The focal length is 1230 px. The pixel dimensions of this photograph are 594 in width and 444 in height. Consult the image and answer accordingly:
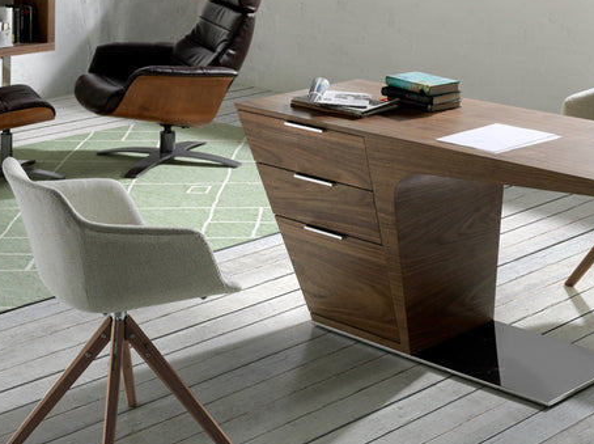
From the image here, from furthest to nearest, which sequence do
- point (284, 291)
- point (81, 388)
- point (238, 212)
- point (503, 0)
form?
point (503, 0)
point (238, 212)
point (284, 291)
point (81, 388)

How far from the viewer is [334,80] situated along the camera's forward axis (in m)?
7.78

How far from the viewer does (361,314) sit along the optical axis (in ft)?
13.2

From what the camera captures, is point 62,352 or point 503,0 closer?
point 62,352

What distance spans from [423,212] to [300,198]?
434 millimetres

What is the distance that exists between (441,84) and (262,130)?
2.00 ft

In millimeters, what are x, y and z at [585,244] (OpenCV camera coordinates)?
(1192, 91, 5105)

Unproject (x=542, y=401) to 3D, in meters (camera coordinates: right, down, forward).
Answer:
(0.72, 0.52, 3.63)

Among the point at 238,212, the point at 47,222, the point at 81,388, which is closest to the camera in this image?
the point at 47,222

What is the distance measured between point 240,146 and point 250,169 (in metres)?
0.50

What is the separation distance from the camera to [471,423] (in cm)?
351

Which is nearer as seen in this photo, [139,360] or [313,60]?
[139,360]

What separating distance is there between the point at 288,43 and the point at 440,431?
15.9ft

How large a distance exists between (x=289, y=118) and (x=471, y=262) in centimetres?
76

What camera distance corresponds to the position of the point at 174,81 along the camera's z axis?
5.88m

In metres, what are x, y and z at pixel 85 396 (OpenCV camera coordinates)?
(-0.63, 0.52, 3.66)

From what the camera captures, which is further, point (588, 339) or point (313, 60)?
point (313, 60)

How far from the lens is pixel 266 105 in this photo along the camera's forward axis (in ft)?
13.3

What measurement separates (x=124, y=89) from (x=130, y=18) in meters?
2.39

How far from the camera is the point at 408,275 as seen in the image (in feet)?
12.5

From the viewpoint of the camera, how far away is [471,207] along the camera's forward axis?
157 inches

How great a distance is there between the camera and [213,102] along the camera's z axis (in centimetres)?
607

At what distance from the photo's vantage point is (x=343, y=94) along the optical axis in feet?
13.5
